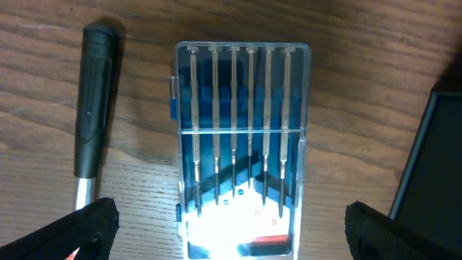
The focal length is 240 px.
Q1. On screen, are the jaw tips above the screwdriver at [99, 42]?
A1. no

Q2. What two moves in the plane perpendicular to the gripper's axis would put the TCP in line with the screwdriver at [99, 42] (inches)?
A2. 2.6 inches left, 2.4 inches up

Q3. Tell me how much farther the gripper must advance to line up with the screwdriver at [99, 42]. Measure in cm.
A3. approximately 5.5 centimeters

